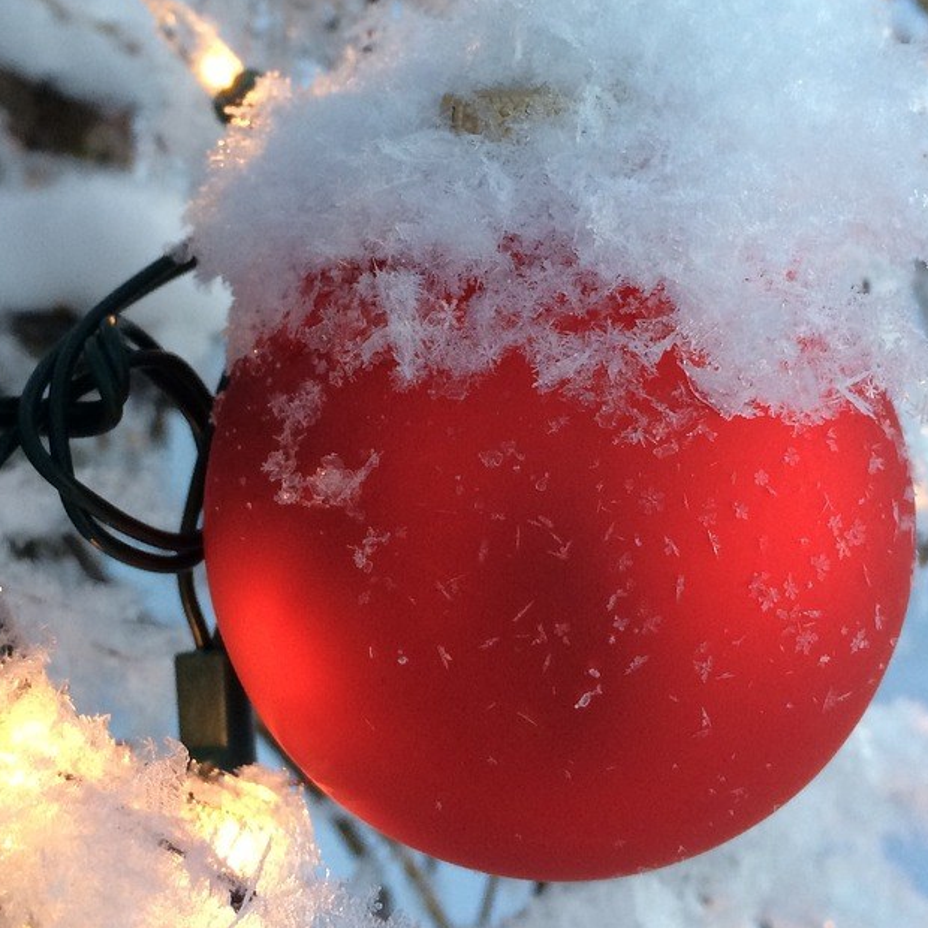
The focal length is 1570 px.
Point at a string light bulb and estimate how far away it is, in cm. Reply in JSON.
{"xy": [201, 50], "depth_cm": 22.0}
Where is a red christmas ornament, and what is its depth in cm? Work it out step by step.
Position in the image: (550, 591)
Edge pixels: (204, 529), (888, 650)
Size in pixels = √((888 - 204)² + (650 - 529)²) = 695 px
True size ≈ 6.2 cm
Distance = focal length · true size / size in pixels = 1570 · 6.2 / 695 = 14.0 cm
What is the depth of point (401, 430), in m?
0.139
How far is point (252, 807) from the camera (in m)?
0.166
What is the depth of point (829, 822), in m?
0.290
